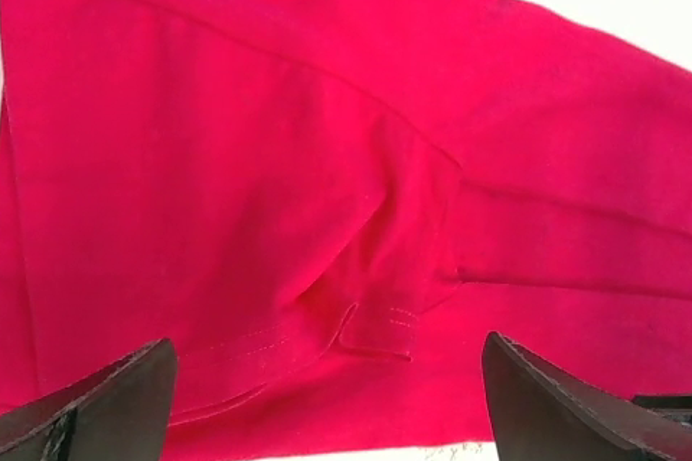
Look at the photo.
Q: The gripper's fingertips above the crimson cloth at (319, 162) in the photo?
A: No.
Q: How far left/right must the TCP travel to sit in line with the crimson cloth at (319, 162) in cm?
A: 0.4 cm left.
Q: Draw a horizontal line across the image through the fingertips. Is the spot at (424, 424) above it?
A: No.
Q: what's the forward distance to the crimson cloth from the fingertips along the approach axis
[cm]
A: 11.3 cm.
